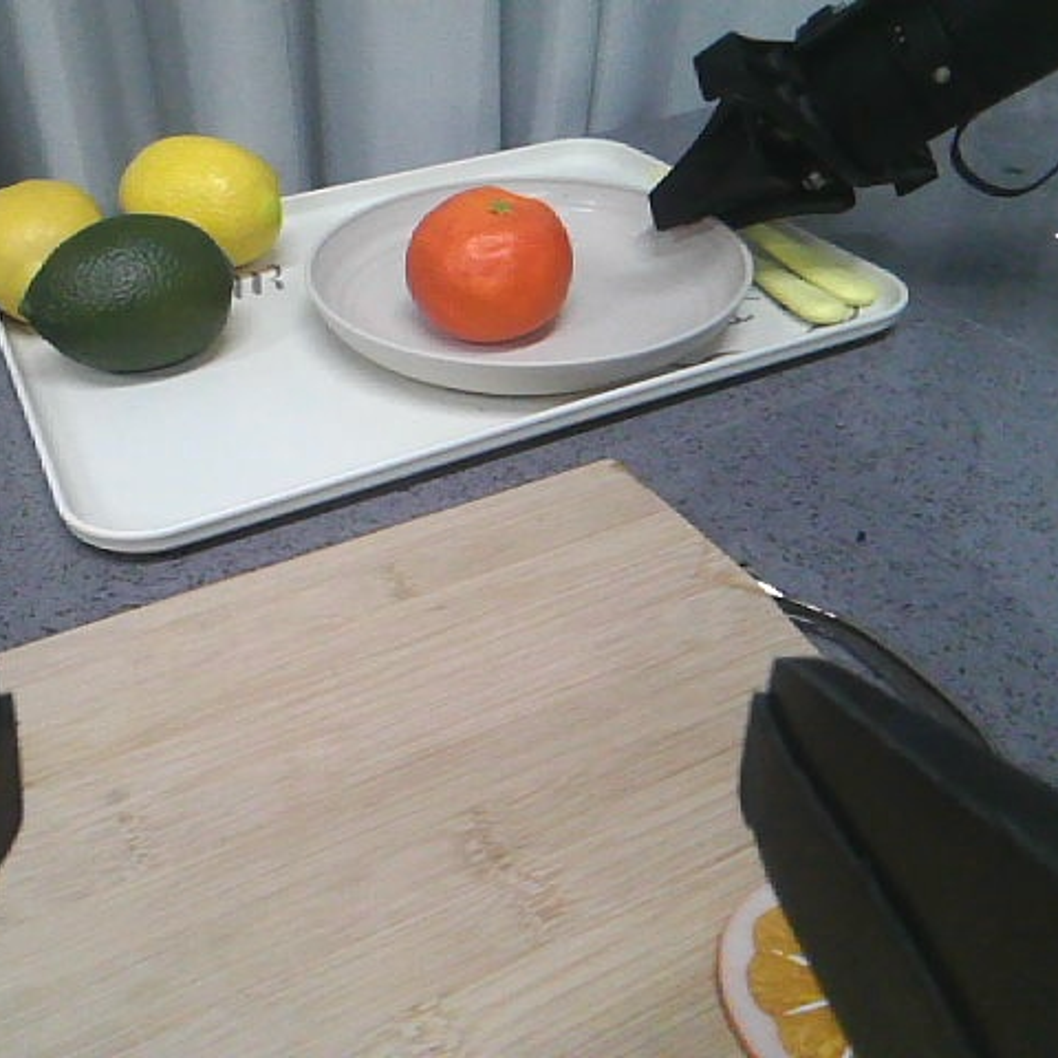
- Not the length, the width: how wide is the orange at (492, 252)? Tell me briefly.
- Around 7.0 centimetres, I'd say.
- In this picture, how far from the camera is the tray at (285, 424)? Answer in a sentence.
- I'd say 43.6 centimetres.
